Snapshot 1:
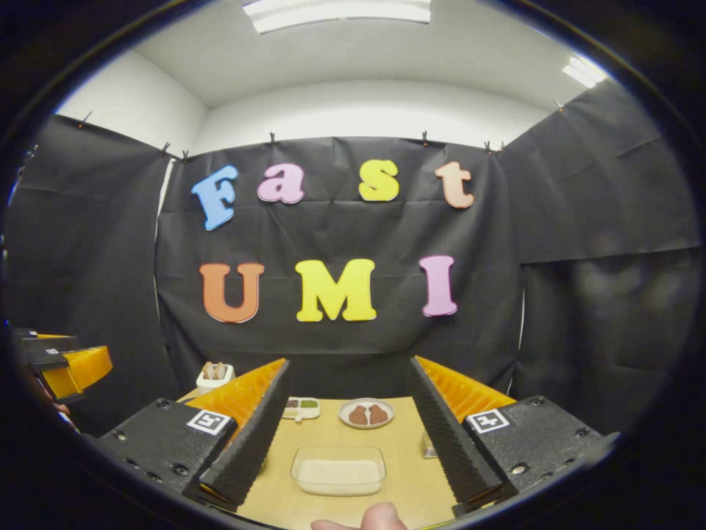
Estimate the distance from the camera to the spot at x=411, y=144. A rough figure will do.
The spot at x=411, y=144 sits 114 cm from the camera.
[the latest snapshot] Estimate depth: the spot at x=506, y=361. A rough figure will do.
The distance between the lens and the spot at x=506, y=361 is 93 cm.
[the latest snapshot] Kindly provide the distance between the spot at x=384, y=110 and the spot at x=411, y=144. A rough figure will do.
The direct distance between the spot at x=384, y=110 and the spot at x=411, y=144 works out to 67 cm.
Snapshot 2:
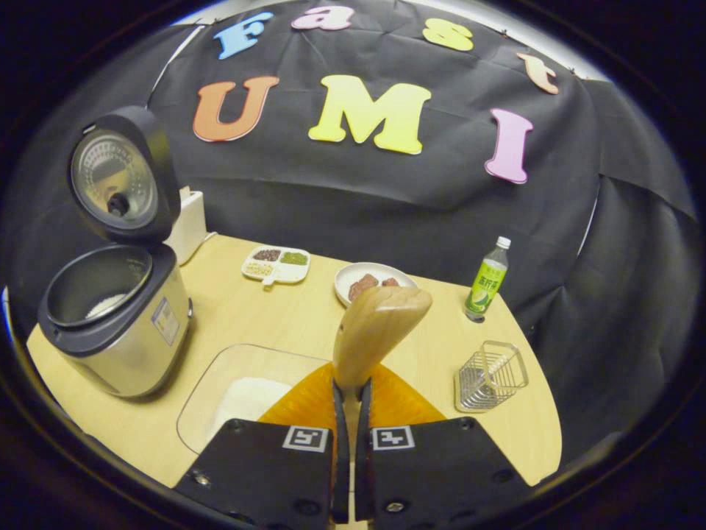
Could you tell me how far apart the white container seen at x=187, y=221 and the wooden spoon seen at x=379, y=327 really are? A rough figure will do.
Between the white container seen at x=187, y=221 and the wooden spoon seen at x=379, y=327, the distance is 59 cm.
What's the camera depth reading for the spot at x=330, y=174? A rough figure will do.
Seen from the camera, the spot at x=330, y=174 lies at a depth of 68 cm.
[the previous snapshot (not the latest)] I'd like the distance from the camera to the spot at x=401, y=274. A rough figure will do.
As far as I can tell, the spot at x=401, y=274 is 106 cm from the camera.
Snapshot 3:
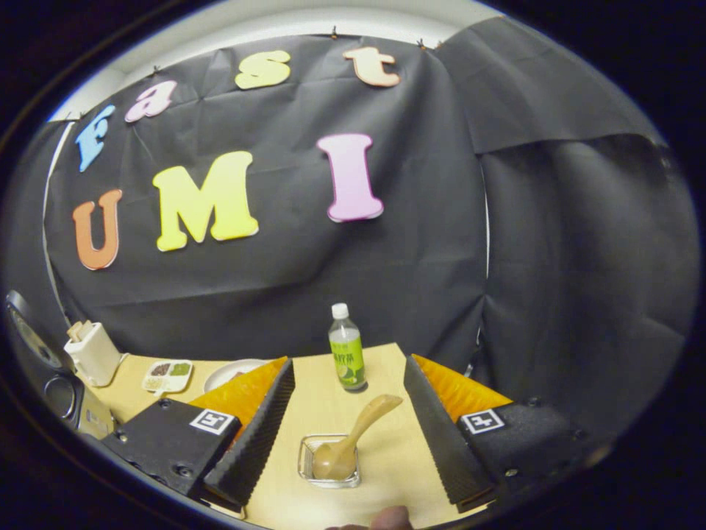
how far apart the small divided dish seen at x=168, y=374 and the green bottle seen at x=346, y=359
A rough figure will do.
The real-world distance between the small divided dish seen at x=168, y=374 and the green bottle seen at x=346, y=359 is approximately 52 cm.
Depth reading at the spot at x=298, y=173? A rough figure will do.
The estimated depth of the spot at x=298, y=173 from the camera is 65 cm.
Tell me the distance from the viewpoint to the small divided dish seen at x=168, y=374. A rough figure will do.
The depth of the small divided dish seen at x=168, y=374 is 43 cm.
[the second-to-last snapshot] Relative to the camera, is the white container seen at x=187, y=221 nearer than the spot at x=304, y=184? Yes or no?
Yes
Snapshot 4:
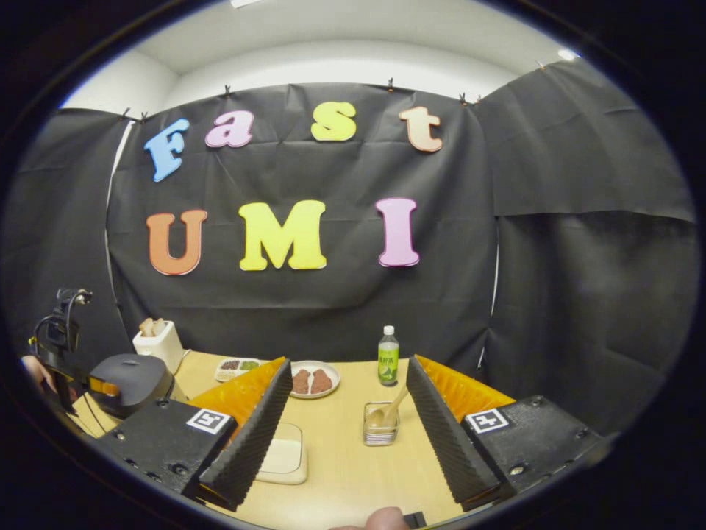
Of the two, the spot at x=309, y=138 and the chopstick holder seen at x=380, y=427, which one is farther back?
Depth comparison of the spot at x=309, y=138 and the chopstick holder seen at x=380, y=427: the farther is the spot at x=309, y=138.
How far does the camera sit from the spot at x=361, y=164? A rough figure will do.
In this image, the depth of the spot at x=361, y=164 is roughly 92 cm.
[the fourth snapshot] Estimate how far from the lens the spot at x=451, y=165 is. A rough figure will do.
Along the camera's viewing axis, the spot at x=451, y=165 is 94 cm out.
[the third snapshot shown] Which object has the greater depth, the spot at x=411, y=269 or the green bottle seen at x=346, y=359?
Looking at the spot at x=411, y=269 and the green bottle seen at x=346, y=359, the one further back is the spot at x=411, y=269.
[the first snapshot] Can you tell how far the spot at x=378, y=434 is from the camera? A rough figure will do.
The estimated depth of the spot at x=378, y=434 from the camera is 58 cm.
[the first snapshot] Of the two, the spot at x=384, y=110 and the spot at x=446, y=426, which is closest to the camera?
Measured from the camera, the closer of the spot at x=384, y=110 and the spot at x=446, y=426 is the spot at x=446, y=426.
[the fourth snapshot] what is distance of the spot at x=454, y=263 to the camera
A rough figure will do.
The camera's distance to the spot at x=454, y=263 comes out to 96 cm.
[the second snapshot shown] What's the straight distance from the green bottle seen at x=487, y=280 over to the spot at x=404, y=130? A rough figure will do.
Straight-line distance, the green bottle seen at x=487, y=280 to the spot at x=404, y=130: 55 cm.
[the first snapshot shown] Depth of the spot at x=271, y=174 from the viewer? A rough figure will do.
The spot at x=271, y=174 is at a depth of 102 cm.
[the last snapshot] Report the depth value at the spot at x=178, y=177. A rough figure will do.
The estimated depth of the spot at x=178, y=177 from the camera is 72 cm.
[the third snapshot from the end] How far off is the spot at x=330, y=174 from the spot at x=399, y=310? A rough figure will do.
Measured in 3D, the distance from the spot at x=399, y=310 to the spot at x=330, y=174 is 69 cm.
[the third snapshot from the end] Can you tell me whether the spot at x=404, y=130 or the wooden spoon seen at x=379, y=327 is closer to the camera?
Of the spot at x=404, y=130 and the wooden spoon seen at x=379, y=327, the shallower in depth is the wooden spoon seen at x=379, y=327.
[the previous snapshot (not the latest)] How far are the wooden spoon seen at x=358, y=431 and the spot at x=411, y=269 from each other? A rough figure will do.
The distance separating the wooden spoon seen at x=358, y=431 and the spot at x=411, y=269 is roughly 60 cm.
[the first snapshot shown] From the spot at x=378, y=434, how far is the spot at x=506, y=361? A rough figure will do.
Between the spot at x=378, y=434 and the spot at x=506, y=361, the distance is 80 cm.
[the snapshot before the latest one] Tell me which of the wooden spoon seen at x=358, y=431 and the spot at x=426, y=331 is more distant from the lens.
Ranking the wooden spoon seen at x=358, y=431 and the spot at x=426, y=331 by depth, the farther comes out as the spot at x=426, y=331.
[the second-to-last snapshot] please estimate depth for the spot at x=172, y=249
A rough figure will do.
From the lens, the spot at x=172, y=249 is about 59 cm away.
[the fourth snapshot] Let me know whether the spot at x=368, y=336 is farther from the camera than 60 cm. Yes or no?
Yes
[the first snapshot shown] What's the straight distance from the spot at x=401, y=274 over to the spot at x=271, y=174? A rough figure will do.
The distance separating the spot at x=401, y=274 and the spot at x=271, y=174 is roughly 83 cm.
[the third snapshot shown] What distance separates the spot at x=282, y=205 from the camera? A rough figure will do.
From the lens, the spot at x=282, y=205 is about 66 cm away.
